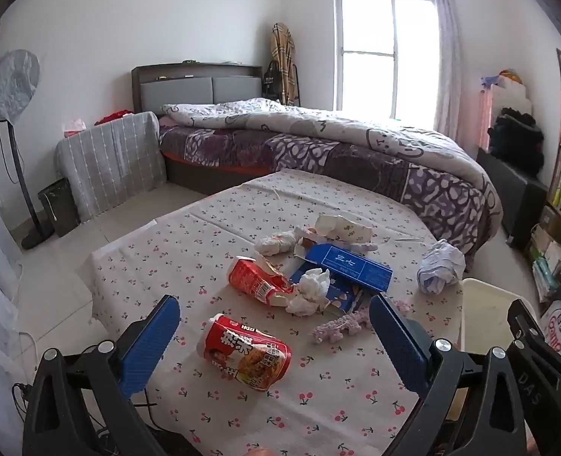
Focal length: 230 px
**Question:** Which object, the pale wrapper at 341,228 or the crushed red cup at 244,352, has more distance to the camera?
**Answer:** pale wrapper

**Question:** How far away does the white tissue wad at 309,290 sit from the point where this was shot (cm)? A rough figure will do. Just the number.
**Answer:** 28

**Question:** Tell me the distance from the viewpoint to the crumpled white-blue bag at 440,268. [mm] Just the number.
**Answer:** 290

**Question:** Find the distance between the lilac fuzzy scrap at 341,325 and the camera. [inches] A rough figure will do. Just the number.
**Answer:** 10

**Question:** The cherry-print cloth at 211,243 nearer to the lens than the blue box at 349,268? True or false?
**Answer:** False.

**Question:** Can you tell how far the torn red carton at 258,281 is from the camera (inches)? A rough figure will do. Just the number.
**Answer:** 12

